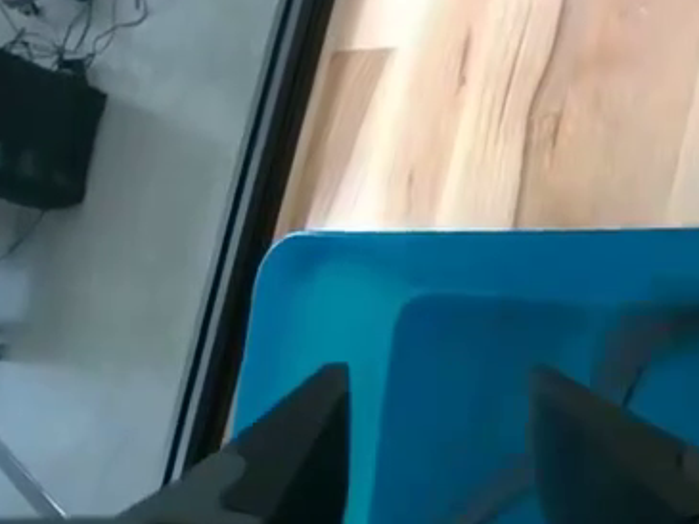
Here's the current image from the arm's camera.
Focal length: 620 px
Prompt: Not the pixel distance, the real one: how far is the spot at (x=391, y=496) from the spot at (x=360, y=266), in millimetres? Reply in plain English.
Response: The Euclidean distance from the spot at (x=391, y=496) to the spot at (x=360, y=266) measures 91 millimetres.

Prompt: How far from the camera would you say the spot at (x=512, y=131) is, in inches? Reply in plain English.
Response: The camera sees the spot at (x=512, y=131) at a depth of 9.3 inches.

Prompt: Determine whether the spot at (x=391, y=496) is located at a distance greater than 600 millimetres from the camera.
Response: nope

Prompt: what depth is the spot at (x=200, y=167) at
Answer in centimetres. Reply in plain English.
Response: The range from the camera to the spot at (x=200, y=167) is 189.6 centimetres.

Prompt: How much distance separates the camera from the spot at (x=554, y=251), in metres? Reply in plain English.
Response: The spot at (x=554, y=251) appears at a camera distance of 0.156 metres.

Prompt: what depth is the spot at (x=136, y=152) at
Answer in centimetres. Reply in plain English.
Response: The camera sees the spot at (x=136, y=152) at a depth of 216.3 centimetres.

